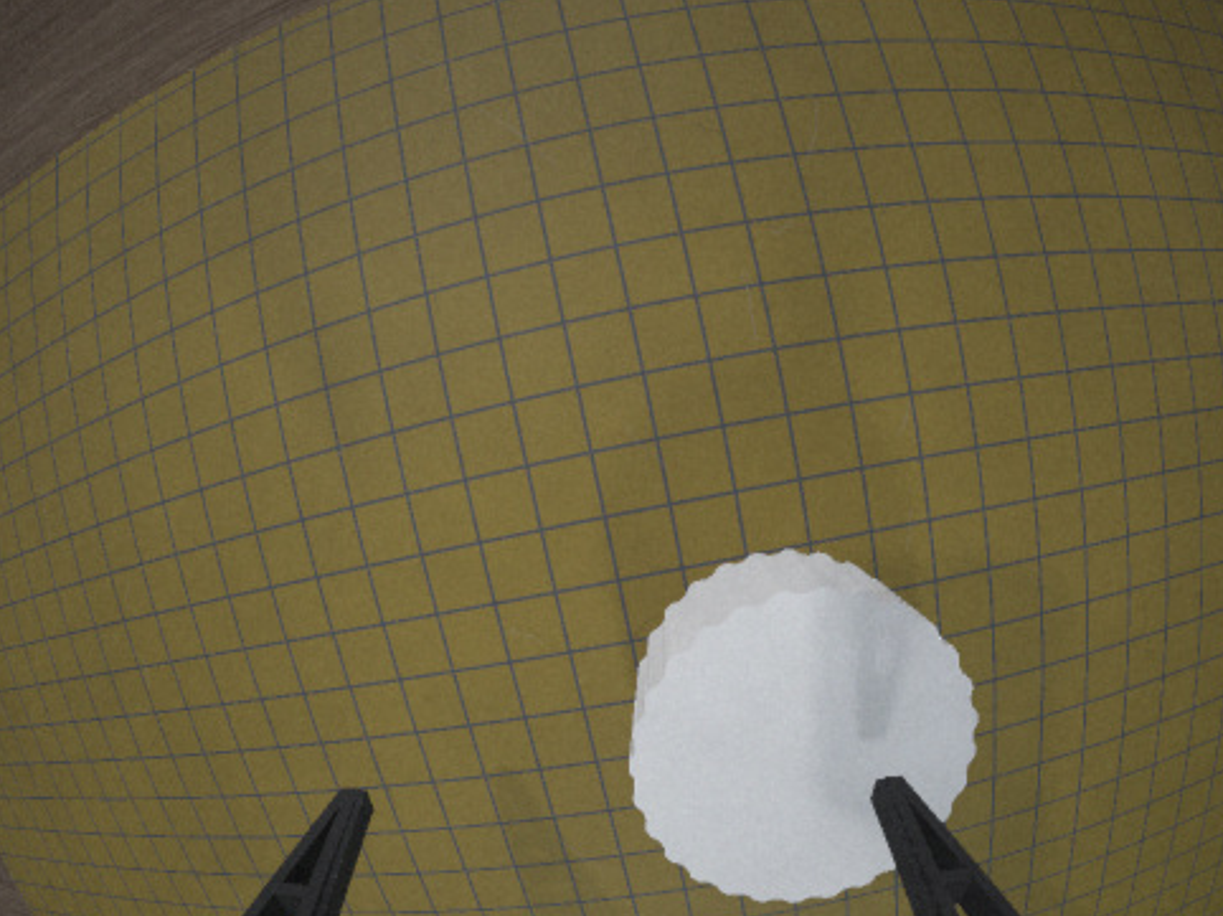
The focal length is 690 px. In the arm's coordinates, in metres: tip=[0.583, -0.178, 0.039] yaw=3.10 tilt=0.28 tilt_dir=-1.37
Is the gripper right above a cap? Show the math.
Cap: pixel (792, 724)
Spot straight below the gripper: (632, 701)
Error right in the picture ≈ 0.026 m
Error up in the picture ≈ 0.008 m (measured in the arm's xy plane; from this camera angle, the point appears below the landing spot)
Picture right, in the arm's axes = (cos(yaw), sin(yaw)) = (cos(3.10), sin(3.10)) = (-0.999, 0.042)
Picture up, in the arm's axes = (-sin(yaw), cos(yaw)) = (-0.042, -0.999)
Move = error right · picture right + error up · picture up = 0.026 · (-0.999, 0.042) + 0.008 · (-0.042, -0.999) = (-0.026, -0.007) m
New position = tip + move = (0.583, -0.178) + (-0.026, -0.007) = (0.557, -0.185) m
Distance to move = √((-0.026)² + (-0.007)²) = 0.027 m
Lined up (within 0.02 m)? 0.027 ≥ 0.02, so no
